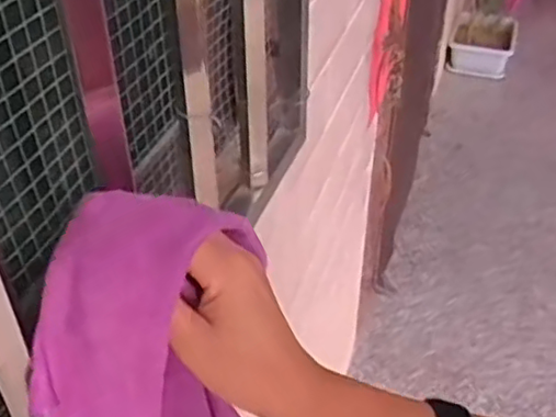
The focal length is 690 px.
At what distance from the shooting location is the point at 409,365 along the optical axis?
1.78 m

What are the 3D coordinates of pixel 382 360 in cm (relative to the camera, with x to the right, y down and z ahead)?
(26.8, 39.0, 174.1)

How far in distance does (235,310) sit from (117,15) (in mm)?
186

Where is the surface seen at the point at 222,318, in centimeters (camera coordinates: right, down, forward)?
(-2.8, 5.6, 34.6)

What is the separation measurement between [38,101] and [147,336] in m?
0.13

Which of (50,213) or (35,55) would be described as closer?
(35,55)

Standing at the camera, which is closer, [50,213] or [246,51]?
[50,213]

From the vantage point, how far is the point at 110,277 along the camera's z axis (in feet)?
1.09

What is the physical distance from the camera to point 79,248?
1.116ft

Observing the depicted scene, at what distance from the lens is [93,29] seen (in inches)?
13.65

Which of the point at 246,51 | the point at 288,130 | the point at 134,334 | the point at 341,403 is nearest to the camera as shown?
the point at 134,334

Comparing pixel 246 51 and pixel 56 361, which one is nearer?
pixel 56 361

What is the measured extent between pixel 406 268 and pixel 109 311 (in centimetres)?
178.3

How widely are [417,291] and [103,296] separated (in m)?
1.71

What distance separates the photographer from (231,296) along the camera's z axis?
34.8 centimetres

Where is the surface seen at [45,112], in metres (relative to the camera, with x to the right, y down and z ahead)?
(-0.119, -0.049, 0.359)

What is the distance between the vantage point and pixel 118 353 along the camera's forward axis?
0.34 meters

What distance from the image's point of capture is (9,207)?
0.35m

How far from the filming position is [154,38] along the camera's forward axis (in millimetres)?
454

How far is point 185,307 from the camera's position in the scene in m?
0.36

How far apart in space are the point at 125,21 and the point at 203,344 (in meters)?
0.20

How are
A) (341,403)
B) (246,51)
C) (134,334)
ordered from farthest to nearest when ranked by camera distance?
(246,51) > (341,403) > (134,334)

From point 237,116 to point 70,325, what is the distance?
31.4 cm
